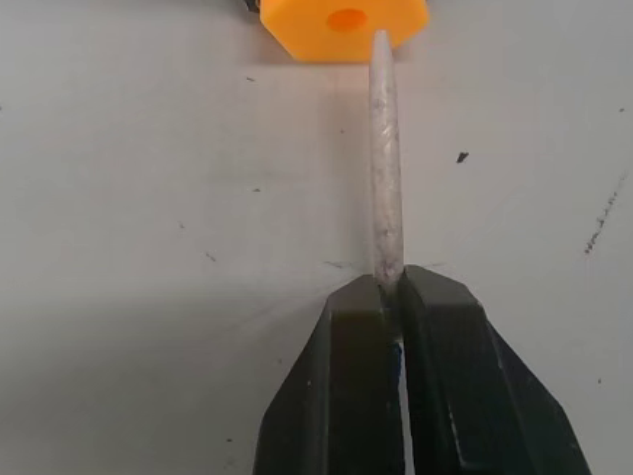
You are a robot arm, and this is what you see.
Input: What's the depth of the spot at pixel (378, 366) in this frame? Report lengths in m.
Output: approximately 0.068 m
Input: Can you tell if the spot at pixel (584, 279) is closer to the camera than the spot at pixel (365, 369)? Answer yes or no.
Output: no
Input: How far off is the spot at pixel (472, 34) from whoever took this picture? Report lengths in m.
Output: approximately 0.121 m
Input: How much distance separates the camera from the spot at pixel (549, 228)? Report lengths in m.
Output: approximately 0.112 m
